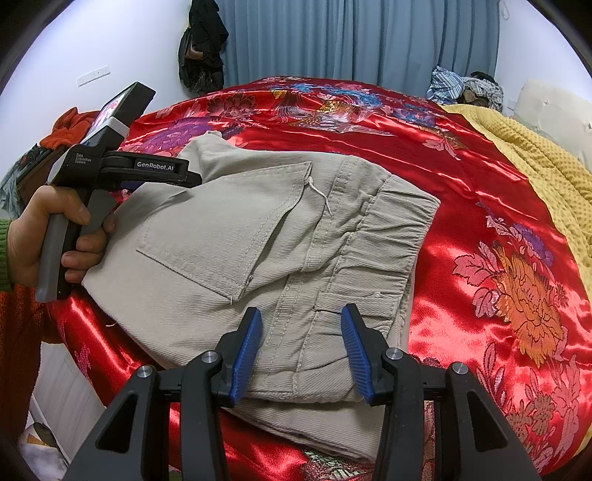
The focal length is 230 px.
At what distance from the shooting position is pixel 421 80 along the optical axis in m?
1.396

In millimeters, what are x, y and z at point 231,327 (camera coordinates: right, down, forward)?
(-37, 40, 115)

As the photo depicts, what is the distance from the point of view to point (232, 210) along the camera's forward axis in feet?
0.526

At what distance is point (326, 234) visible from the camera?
140 mm

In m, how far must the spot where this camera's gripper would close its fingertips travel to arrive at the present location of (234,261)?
0.052

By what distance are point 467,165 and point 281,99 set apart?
0.429m

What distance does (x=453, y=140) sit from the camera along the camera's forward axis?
1.407ft

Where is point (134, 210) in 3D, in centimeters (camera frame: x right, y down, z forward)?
(-17.3, -4.6, 19.0)

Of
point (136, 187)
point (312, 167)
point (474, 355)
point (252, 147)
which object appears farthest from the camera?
point (252, 147)

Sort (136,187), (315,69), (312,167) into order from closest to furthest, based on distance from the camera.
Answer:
(312,167) < (136,187) < (315,69)

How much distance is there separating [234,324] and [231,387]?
55 millimetres

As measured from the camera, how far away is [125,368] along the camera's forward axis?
0.329 ft

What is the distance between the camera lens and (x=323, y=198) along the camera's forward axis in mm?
151

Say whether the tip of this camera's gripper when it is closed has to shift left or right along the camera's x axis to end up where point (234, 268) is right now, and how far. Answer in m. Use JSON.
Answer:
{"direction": "left", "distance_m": 0.040}

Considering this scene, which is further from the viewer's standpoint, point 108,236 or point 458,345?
point 108,236

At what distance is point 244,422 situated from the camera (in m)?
0.095

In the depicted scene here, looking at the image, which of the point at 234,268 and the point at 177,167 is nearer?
the point at 234,268

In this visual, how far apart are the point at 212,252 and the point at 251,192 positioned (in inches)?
2.46

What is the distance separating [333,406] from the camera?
93 millimetres

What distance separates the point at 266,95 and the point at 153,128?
296mm

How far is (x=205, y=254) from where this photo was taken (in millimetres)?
140

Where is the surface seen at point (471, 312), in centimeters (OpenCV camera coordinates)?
(12.7, 4.3, 12.9)

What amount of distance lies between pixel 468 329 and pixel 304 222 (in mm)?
138

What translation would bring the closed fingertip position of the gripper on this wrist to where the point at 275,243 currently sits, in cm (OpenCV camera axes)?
(-1.6, -4.3, 1.1)

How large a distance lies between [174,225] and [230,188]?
59 mm

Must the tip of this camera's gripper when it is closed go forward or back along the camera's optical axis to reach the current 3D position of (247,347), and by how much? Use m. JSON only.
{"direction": "back", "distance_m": 0.045}

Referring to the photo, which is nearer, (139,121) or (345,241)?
(345,241)
